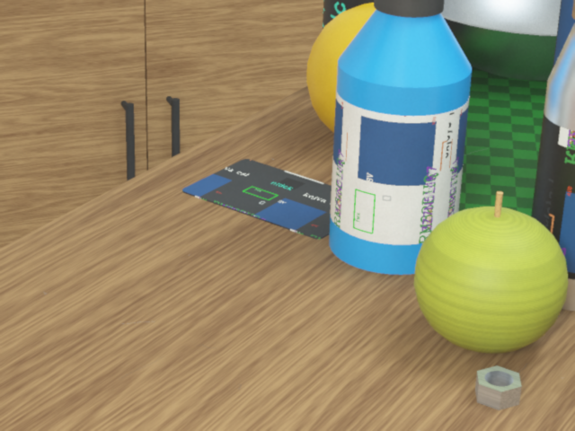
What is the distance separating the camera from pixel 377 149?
0.574m

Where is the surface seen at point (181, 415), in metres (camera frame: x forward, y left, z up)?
(0.495, 0.039, -0.074)

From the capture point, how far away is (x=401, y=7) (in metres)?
0.560

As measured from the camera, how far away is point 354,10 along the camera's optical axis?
70.8 cm

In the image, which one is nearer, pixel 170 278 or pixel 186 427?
pixel 186 427

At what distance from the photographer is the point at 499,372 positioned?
51.3 centimetres

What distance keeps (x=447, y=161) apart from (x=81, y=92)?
1.157 m

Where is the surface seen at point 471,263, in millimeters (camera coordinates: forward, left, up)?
(511, -70, -18)

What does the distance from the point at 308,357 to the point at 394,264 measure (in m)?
0.081

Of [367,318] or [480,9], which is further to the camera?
[480,9]

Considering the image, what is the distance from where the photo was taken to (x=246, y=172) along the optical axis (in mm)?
695

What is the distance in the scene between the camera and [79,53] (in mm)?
1661

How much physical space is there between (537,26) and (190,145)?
0.912 metres

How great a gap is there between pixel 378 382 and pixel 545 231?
8.9 centimetres

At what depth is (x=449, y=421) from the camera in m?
0.496

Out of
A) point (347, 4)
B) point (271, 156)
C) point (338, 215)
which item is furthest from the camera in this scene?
point (347, 4)

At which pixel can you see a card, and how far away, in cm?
(269, 197), 66.9 cm

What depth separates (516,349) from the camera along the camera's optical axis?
0.530 metres
